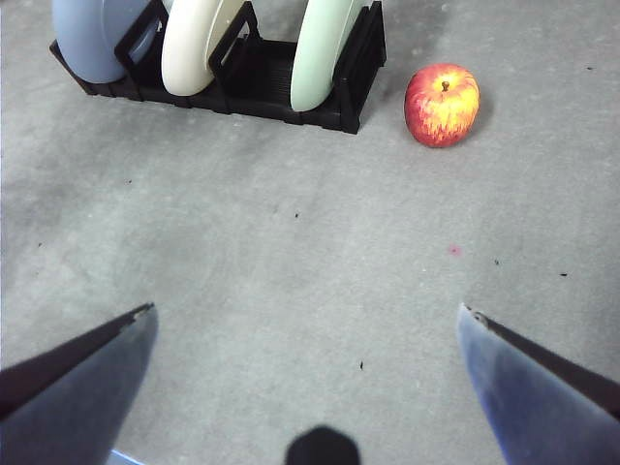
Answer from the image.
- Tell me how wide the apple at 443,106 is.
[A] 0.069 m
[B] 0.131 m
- A
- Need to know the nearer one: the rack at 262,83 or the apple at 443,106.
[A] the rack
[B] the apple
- B
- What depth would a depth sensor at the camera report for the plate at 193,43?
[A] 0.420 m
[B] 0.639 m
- A
